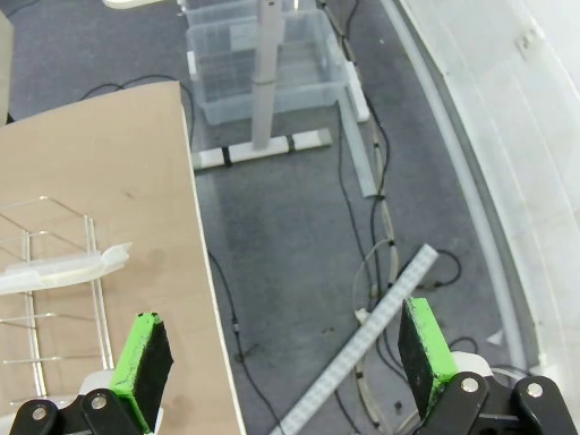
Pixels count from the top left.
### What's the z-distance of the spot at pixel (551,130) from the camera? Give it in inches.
38.6 in.

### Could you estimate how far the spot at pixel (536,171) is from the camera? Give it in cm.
109.4 cm.

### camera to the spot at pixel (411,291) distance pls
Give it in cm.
136.8 cm.

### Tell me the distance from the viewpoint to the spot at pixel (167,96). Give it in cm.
51.2 cm.

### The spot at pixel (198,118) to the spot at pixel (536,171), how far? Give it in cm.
119.6 cm.

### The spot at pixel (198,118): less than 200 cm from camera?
Yes.

